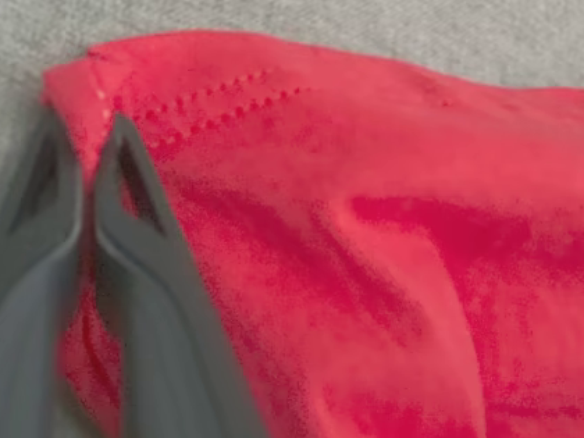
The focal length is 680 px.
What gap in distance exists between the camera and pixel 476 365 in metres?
0.120

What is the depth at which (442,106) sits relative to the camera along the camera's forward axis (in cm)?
13.9

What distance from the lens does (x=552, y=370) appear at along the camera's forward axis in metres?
0.142

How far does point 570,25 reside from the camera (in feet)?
0.619

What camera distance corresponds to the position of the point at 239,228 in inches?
4.15

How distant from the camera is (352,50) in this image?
13.3 centimetres

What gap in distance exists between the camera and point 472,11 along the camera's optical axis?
0.531 feet

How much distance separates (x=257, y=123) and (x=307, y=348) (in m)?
0.033

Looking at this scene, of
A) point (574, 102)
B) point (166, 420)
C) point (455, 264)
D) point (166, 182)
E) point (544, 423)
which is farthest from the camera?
point (574, 102)

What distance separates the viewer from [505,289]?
0.132 m

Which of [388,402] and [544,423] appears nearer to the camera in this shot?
[388,402]

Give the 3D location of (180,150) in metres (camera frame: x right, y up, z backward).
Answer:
(-0.016, 0.010, -0.103)

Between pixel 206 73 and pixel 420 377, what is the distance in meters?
0.053

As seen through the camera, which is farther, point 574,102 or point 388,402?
point 574,102

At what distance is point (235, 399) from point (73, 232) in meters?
0.026

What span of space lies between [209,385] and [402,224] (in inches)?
2.15

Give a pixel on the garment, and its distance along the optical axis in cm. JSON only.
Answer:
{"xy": [498, 246], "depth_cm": 12.7}

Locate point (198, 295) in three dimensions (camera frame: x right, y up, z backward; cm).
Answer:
(-1.0, -0.8, -7.8)
